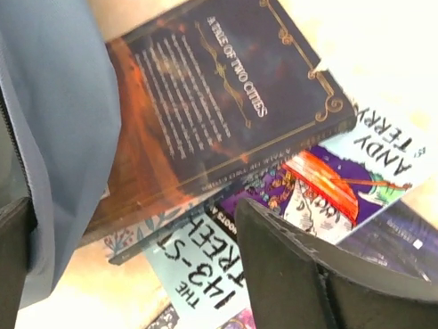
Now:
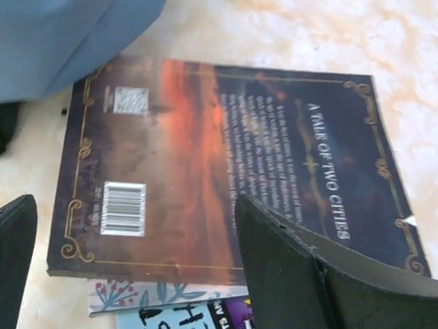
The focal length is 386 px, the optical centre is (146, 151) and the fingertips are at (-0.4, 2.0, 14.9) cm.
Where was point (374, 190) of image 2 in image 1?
[281, 59]
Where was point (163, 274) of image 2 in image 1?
[132, 213]
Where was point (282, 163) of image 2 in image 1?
[197, 83]
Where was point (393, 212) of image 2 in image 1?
[304, 68]
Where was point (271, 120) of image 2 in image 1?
[180, 53]
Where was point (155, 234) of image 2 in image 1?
[116, 189]
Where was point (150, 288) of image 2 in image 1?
[140, 225]
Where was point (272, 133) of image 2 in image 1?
[183, 63]
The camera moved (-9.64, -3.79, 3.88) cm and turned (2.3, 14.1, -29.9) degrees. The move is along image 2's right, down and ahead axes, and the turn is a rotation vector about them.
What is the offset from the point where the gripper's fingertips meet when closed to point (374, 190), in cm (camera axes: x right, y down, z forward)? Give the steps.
In image 1: (281, 59)
Lens distortion: small
With the camera's turn undone = (281, 59) rotated by (-2.3, -14.1, 29.9) degrees = (206, 130)
Disparity in x = 206 - 374 = -168 px
Pixels from centre = 206 - 146 = 60 px
Depth = (focal length * move right - pixels from centre * move ahead) / disparity = (386 * (-9.64) - 60 * 3.88) / (-168) = (-3721.04 - 232.8) / (-168) = -3953.84 / (-168) = 23.5 cm
Right of the camera = (x - centre x) * depth / focal length = (374 - 146) * 23.5 / 386 = 13.9 cm
Down from the camera = (y - centre y) * depth / focal length = (190 - 151) * 23.5 / 386 = 2.4 cm
From the fingertips = (right, down, depth) - fingertips = (13.9, 2.4, 23.5) - (-0.4, 2.0, 14.9) = (14.3, 0.4, 8.6) cm
If I closed now, would that point be between the fingertips? no
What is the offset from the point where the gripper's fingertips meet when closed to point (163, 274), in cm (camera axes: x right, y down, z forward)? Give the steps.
In image 1: (132, 213)
Lens distortion: small
With the camera's turn undone = (132, 213) rotated by (-2.3, -14.1, 29.9) degrees = (2, 190)
Disparity in x = 2 - 163 = -161 px
Pixels from centre = 2 - 146 = -144 px
Depth = (focal length * move right - pixels from centre * move ahead) / disparity = (386 * (-9.64) - (-144) * 3.88) / (-161) = (-3721.04 - (-558.72)) / (-161) = -3162.32 / (-161) = 19.6 cm
Right of the camera = (x - centre x) * depth / focal length = (163 - 146) * 19.6 / 386 = 0.9 cm
Down from the camera = (y - centre y) * depth / focal length = (274 - 151) * 19.6 / 386 = 6.2 cm
From the fingertips = (right, down, depth) - fingertips = (0.9, 6.2, 19.6) - (-0.4, 2.0, 14.9) = (1.3, 4.2, 4.7) cm
If I closed now, would that point be between the fingertips? no
